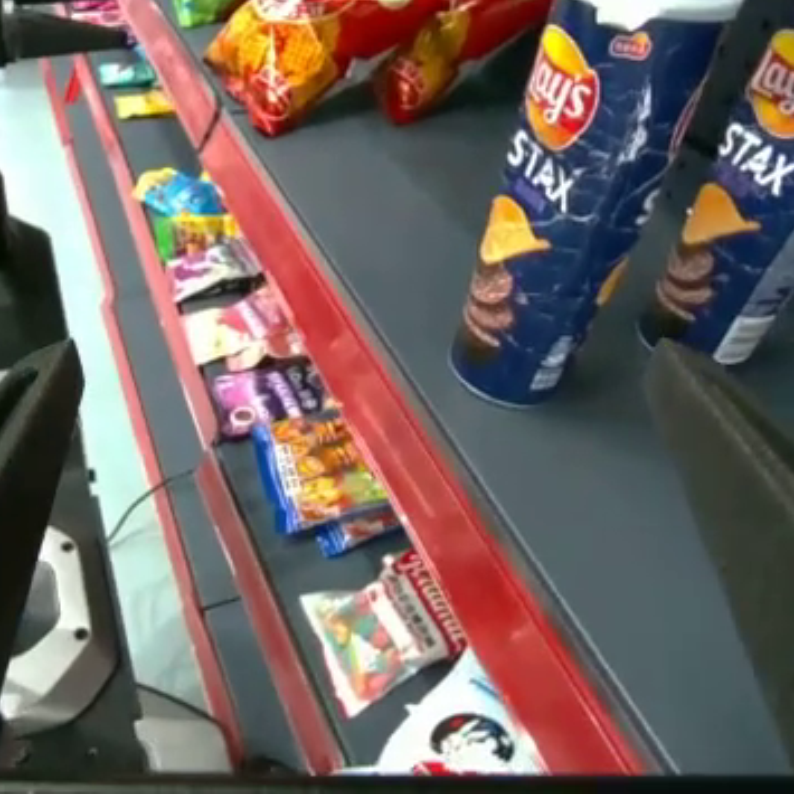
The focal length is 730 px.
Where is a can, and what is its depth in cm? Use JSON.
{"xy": [631, 36], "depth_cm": 26.2}
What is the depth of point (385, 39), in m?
0.633
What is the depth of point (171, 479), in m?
1.334
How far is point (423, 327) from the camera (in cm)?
44.7
